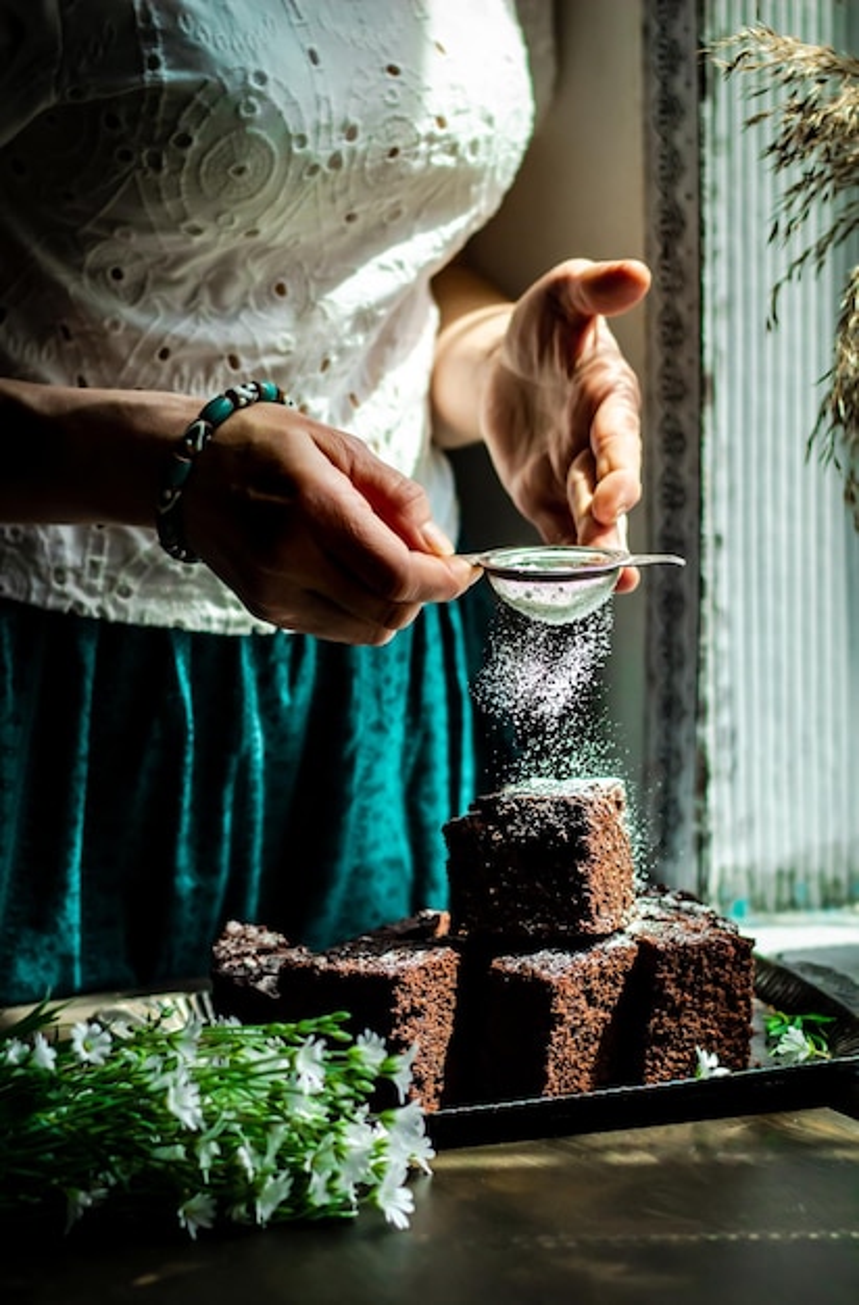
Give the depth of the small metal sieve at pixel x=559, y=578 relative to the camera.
Around 95.9 centimetres.
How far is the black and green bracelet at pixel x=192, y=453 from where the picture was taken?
Around 89.4 centimetres.
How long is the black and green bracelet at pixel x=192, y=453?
Around 6.8 centimetres.
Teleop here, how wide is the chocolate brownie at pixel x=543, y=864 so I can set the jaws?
Around 6.3 centimetres.
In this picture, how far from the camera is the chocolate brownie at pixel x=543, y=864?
Around 94.4 centimetres.
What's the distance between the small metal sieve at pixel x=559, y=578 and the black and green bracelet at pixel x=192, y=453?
Around 16.2 centimetres.
